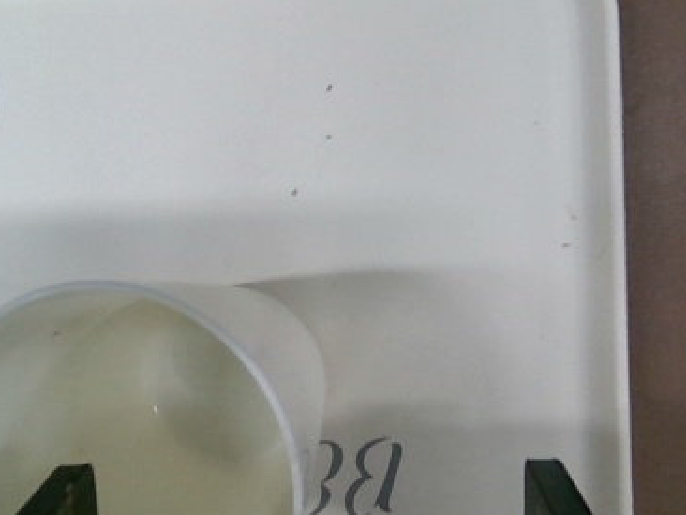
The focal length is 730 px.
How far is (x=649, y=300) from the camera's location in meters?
0.20

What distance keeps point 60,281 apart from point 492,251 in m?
0.13

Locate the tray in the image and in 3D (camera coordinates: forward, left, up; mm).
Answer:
(319,96), at (209, 7, 47)

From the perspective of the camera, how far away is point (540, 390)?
0.674 feet

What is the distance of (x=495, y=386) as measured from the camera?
20.7 centimetres

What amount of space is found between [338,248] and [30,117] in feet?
0.34

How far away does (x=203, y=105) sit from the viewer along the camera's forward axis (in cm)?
21.4

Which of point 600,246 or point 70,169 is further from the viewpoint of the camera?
point 70,169

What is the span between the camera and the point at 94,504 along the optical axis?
0.15 metres

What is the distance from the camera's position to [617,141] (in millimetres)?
189

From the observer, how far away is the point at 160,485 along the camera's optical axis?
0.20 m

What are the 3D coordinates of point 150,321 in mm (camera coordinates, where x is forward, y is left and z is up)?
(211, 55, -18)

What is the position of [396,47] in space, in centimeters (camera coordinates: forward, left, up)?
(20.4, -1.5, 6.0)

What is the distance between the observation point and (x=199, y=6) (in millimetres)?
212

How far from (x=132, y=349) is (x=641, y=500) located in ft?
0.49

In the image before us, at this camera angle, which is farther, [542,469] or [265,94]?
[265,94]

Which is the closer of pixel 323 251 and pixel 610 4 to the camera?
pixel 610 4

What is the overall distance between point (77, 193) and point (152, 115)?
34 mm
